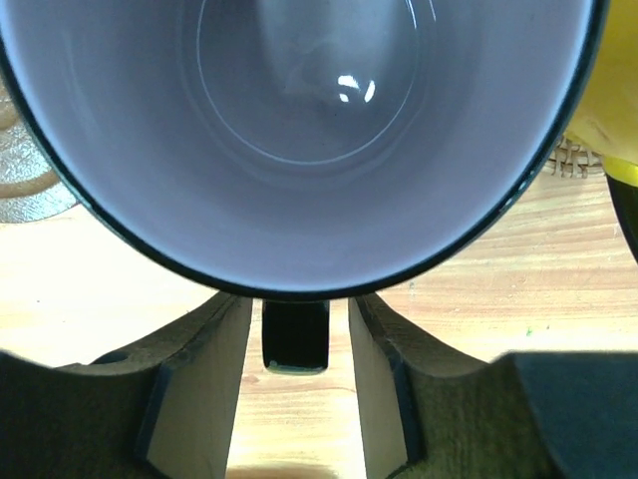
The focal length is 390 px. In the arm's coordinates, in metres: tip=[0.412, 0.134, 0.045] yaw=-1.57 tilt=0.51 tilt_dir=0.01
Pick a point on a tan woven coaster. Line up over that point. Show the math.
Tan woven coaster: at (572, 160)
Where the gripper would land: (299, 287)
Offset right in the image ≈ 0.108 m
Offset up in the image ≈ 0.046 m
Image right, in the arm's axes = (cos(yaw), sin(yaw)) = (cos(-1.57), sin(-1.57)) = (0.001, -1.000)
Image up, in the arm's axes = (-sin(yaw), cos(yaw)) = (1.000, 0.001)
Move = offset right × image right + offset up × image up = 0.108 × (0.001, -1.000) + 0.046 × (1.000, 0.001) = (0.046, -0.108) m
New position = tip + move = (0.412, 0.134) + (0.046, -0.108) = (0.458, 0.026) m
Length of the move = √(0.046² + (-0.108)²) = 0.117 m
Lined up before moving (within 0.02 m)? 0.117 ≥ 0.02, so no
